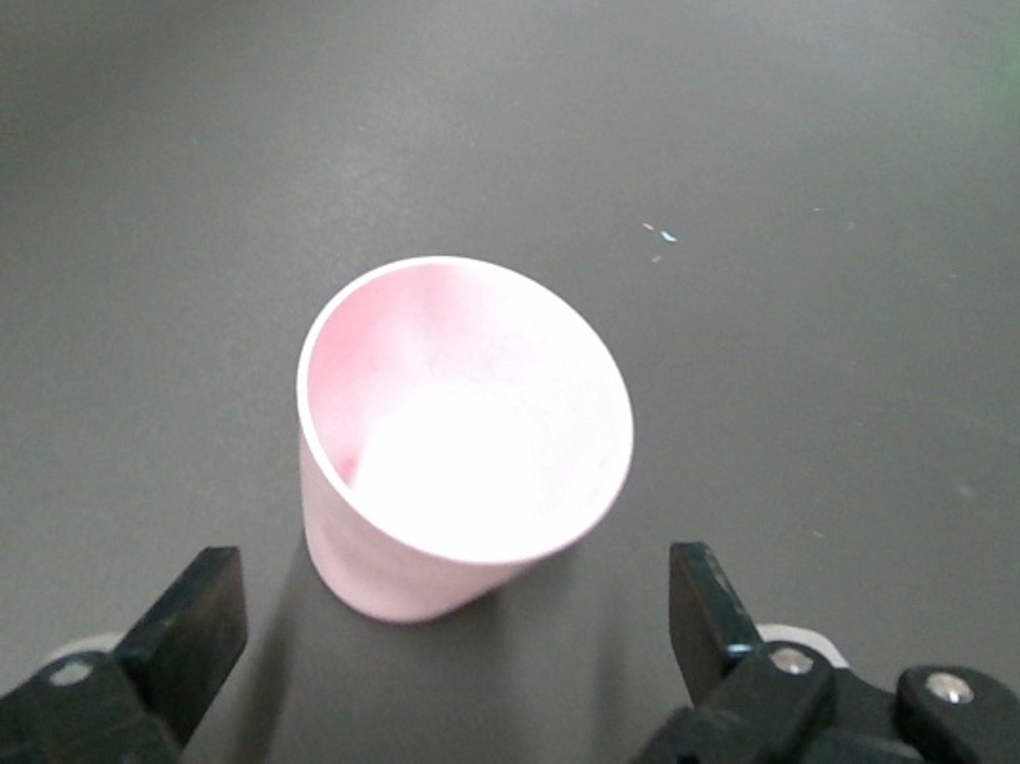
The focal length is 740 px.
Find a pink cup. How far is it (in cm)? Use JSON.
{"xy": [465, 408], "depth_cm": 21.6}
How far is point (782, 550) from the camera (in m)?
0.261
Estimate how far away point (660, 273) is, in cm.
32.9
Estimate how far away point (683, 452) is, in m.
0.274
